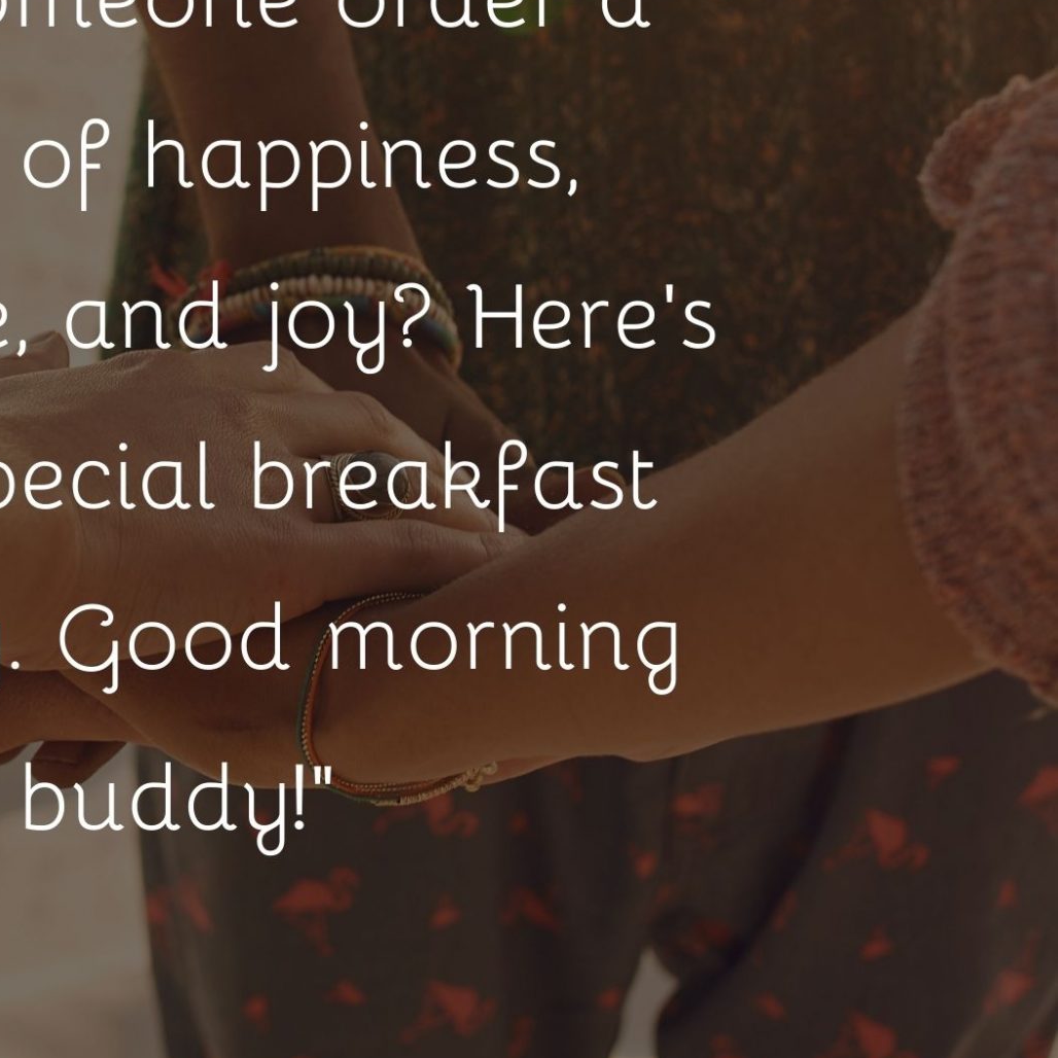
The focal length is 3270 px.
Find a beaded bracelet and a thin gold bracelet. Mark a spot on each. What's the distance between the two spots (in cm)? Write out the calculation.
Beaded bracelet: at (340, 285), depth: about 87.9 cm
Thin gold bracelet: at (374, 788), depth: about 87.5 cm
Gap in the image plane: about 13.5 cm
Depth gap = 87.9 - 87.5 = 0.4 cm
Straight-line distance = sqrt(gap in the image plane^2 + depth gap^2) = sqrt(13.5^2 + 0.4^2) = 13.5 cm
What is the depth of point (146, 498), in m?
0.860
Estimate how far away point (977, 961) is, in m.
0.922
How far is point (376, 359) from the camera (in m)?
0.893
